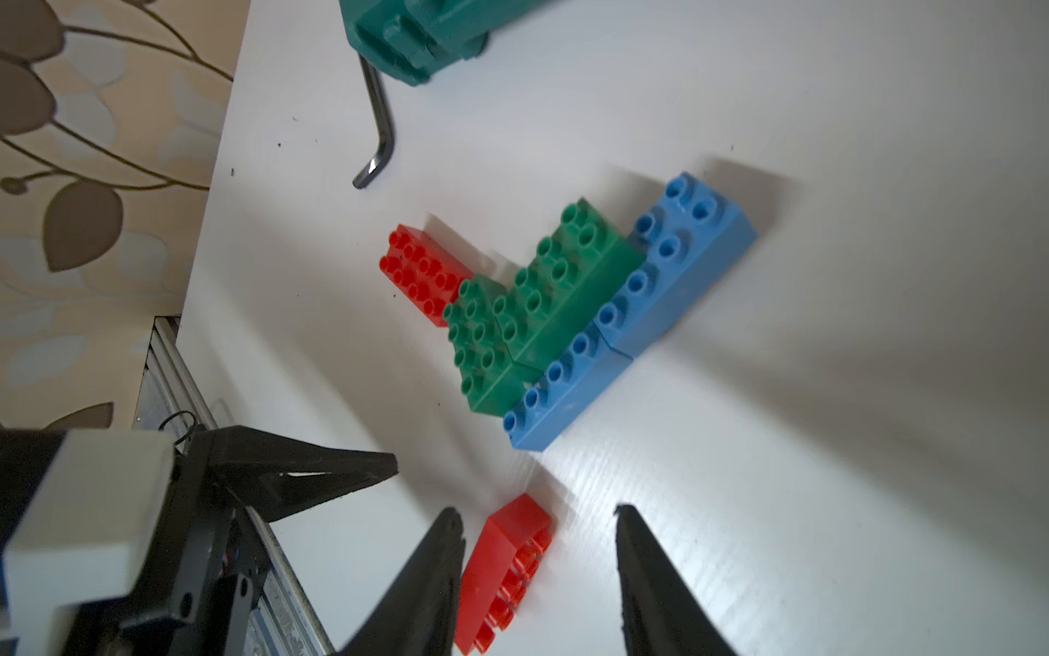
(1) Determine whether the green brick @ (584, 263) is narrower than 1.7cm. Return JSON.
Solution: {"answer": false}
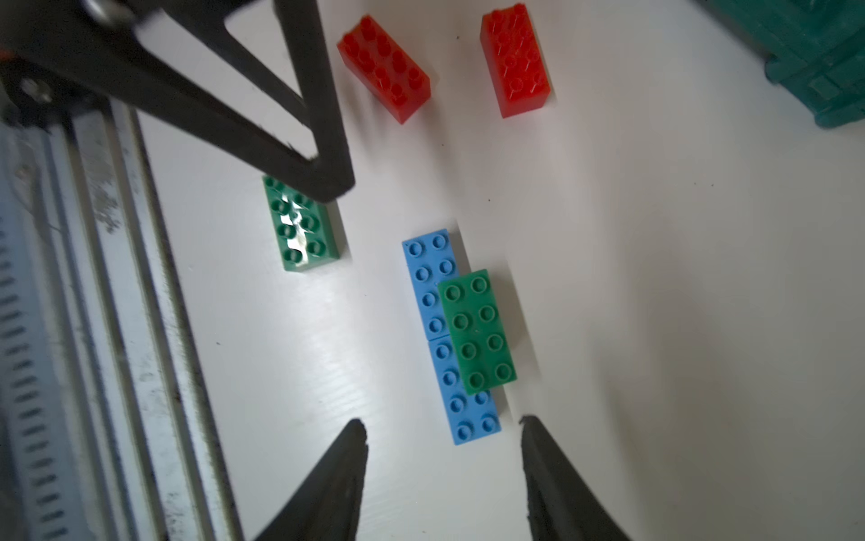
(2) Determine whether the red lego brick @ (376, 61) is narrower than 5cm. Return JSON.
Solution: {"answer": true}
